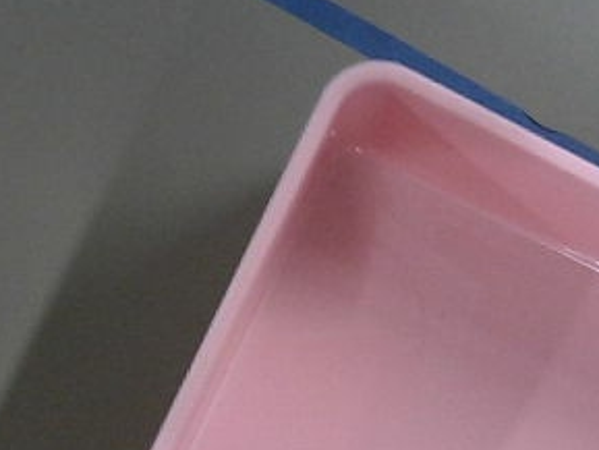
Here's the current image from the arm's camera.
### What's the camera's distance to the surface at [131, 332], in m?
0.310 metres

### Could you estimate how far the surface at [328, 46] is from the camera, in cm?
31.3 centimetres

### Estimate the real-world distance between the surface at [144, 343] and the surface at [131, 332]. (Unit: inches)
0.2 inches

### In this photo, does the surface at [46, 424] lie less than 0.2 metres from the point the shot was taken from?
no

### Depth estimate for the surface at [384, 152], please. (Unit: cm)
30.9 centimetres

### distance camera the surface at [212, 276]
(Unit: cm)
31.1 centimetres

